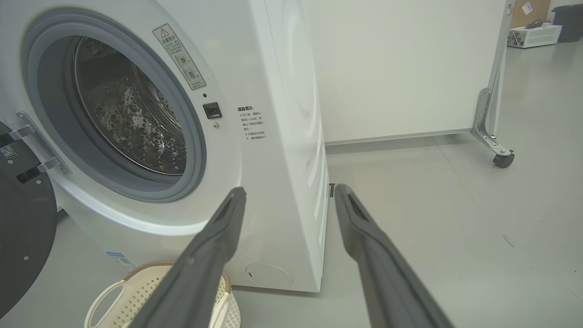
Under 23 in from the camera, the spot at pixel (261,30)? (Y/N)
Y.
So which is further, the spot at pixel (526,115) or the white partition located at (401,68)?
spot at pixel (526,115)
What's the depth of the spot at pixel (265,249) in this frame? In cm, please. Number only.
44.7
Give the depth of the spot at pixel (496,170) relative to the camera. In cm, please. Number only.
77.2
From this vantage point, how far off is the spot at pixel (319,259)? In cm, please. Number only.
53.6
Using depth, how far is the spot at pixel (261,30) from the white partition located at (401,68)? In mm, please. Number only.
696
